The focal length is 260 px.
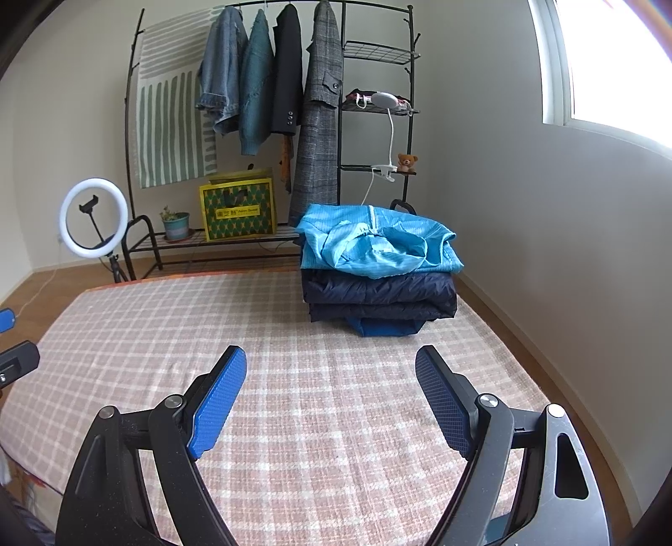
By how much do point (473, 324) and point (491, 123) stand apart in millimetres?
1051

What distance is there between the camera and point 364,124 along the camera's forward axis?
1316 millimetres

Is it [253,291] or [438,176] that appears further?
[438,176]

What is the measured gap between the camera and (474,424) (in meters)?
0.062

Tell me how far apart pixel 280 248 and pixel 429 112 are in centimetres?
132.0

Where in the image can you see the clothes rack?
(343,49)

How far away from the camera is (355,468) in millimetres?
241

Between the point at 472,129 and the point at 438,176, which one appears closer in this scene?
the point at 472,129

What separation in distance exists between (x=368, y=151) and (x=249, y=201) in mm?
802

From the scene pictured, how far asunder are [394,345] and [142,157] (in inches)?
51.35

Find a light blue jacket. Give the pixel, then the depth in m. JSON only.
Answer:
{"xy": [374, 246], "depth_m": 0.427}

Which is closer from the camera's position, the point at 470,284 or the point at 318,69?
the point at 318,69

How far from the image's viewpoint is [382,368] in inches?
15.42

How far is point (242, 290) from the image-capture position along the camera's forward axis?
583 millimetres

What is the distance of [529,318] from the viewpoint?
2.740ft

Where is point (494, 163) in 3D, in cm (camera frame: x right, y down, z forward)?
(77.5, -55.1, 95.9)

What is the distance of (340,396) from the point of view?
1.118 feet

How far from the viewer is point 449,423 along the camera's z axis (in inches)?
2.87

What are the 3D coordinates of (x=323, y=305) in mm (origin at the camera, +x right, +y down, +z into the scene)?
(-13, 42, 420)
